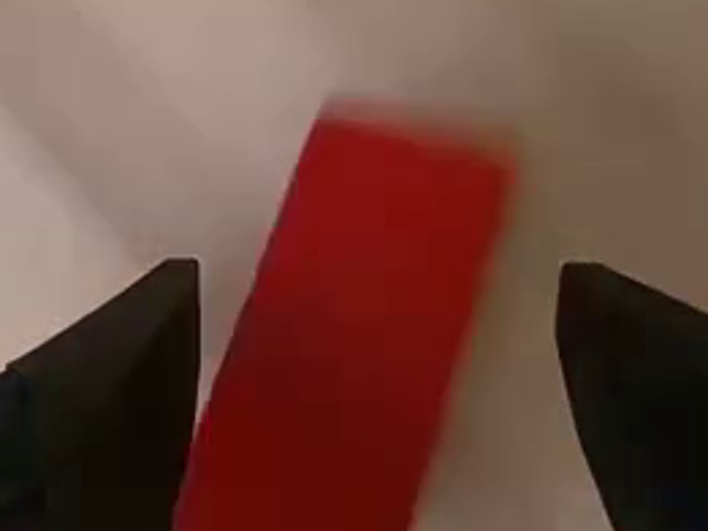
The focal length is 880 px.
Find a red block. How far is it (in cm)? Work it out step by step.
Location: (318, 432)
Edge pixels: (240, 323), (445, 387)
Size in pixels = √((445 - 240)² + (387 - 323)²) = 215 px
Actual size ≈ 2.8 cm
Distance from the camera = focal length × actual size / size in pixels = 880 × 2.8 / 215 = 11.5 cm
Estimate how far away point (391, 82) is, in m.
0.134
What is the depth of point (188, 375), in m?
0.094
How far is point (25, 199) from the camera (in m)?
0.143
